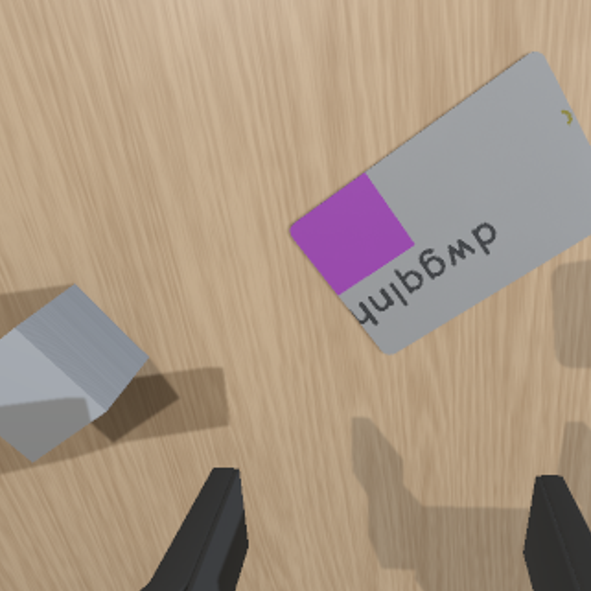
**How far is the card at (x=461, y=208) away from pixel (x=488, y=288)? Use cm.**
2.7 centimetres.

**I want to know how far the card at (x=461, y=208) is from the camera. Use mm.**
165 millimetres.

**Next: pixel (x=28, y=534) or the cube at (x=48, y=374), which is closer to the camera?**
The cube at (x=48, y=374).

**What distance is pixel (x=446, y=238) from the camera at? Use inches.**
6.6 inches.

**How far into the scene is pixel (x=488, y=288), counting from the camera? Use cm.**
17.2 centimetres.

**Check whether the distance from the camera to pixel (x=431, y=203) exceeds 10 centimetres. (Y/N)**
Y.

